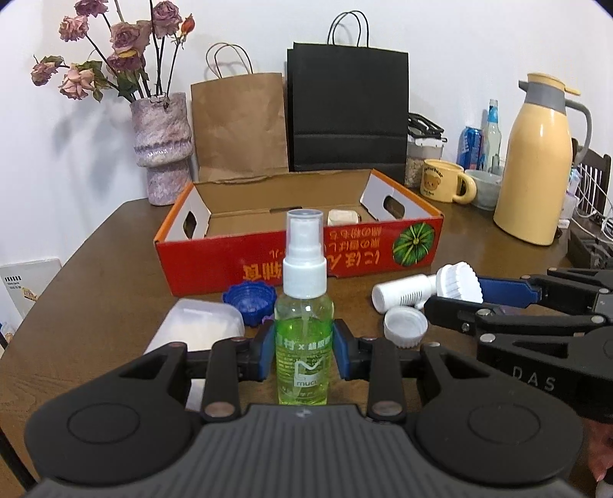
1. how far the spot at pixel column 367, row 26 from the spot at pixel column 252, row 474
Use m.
Roughly 0.788 meters
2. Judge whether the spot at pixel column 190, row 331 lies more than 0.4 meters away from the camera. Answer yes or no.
No
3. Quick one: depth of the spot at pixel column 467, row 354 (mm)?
Roughly 225 millimeters
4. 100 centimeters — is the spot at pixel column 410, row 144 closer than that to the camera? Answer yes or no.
Yes
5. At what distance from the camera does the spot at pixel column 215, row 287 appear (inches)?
Roughly 12.0 inches
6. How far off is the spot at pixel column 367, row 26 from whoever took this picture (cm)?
Roughly 52.2 centimeters
